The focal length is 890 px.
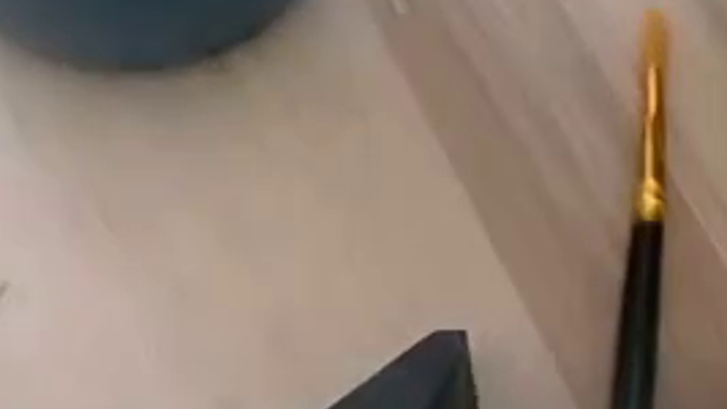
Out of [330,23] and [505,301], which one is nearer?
[505,301]

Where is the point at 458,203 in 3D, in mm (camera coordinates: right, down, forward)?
(13, 0, 120)

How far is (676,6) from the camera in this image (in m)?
0.133

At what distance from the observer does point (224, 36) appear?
0.131 meters

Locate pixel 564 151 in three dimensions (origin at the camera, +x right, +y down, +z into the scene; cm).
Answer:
(2.9, -0.8, 12.2)

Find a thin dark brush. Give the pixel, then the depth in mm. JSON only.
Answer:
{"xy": [633, 374], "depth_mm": 104}

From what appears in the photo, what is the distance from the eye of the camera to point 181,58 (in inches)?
5.18

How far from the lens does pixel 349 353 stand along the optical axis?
111 millimetres

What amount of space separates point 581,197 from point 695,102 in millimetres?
24

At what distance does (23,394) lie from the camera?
11.2cm

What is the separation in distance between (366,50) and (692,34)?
0.050 meters

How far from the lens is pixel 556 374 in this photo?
0.350 feet

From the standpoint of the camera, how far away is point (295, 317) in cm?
11.4

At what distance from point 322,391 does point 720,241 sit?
5.6 cm

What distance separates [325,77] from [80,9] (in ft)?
0.105

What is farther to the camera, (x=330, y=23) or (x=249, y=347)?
(x=330, y=23)

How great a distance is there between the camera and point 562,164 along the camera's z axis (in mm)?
121
